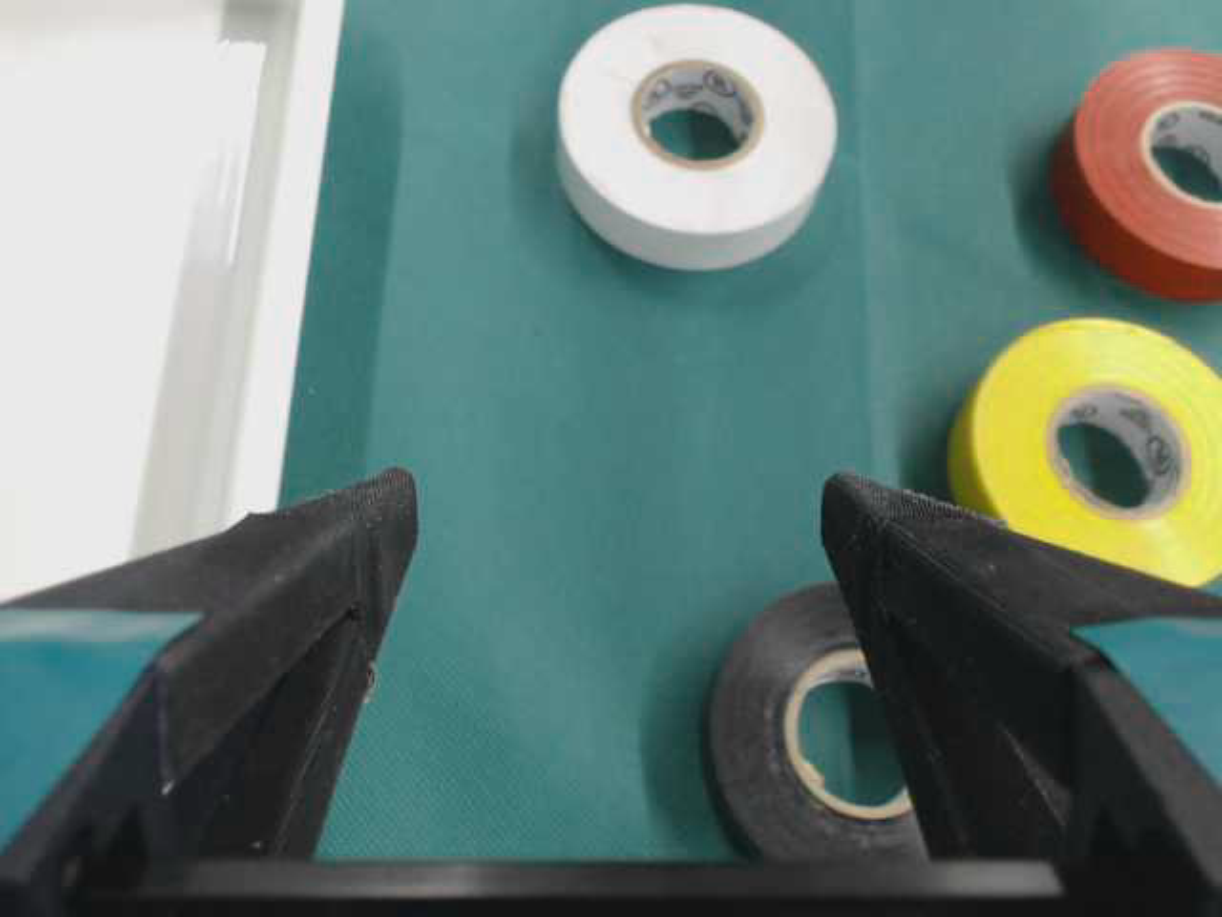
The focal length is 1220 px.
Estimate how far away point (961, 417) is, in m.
0.31
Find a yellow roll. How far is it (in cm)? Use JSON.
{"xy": [1117, 377], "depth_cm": 30.5}
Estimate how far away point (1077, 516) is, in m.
0.29
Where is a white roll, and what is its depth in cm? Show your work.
Pixel: (690, 214)
Edge pixels: (558, 137), (835, 137)
Size in pixels = 835 - 558 = 277 px
Real size ≈ 7.4 cm
Depth = focal length × real size / size in pixels = 1220 × 7.4 / 277 = 32.6 cm
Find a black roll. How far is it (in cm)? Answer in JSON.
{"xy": [770, 803], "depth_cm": 26.0}
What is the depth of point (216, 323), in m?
0.31
